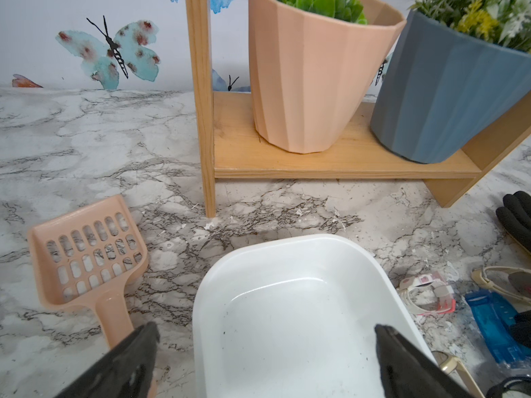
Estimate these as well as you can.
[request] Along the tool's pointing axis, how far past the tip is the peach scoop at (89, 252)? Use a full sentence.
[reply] Along the tool axis, the peach scoop at (89, 252) sits beyond the tool tip by 13.2 centimeters.
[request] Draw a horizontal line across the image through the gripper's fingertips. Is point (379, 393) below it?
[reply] Yes.
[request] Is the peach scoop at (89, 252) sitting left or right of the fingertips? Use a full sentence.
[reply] Compared with the jaws, the peach scoop at (89, 252) is off to the left.
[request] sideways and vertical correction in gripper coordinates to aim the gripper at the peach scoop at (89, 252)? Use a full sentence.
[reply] To center the peach scoop at (89, 252) on the tool axis, the gripper moves 18.3 centimeters to the left and 6.1 centimeters down.
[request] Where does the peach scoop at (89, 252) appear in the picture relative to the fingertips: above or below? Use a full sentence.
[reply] The peach scoop at (89, 252) appears above the fingertips in the picture.
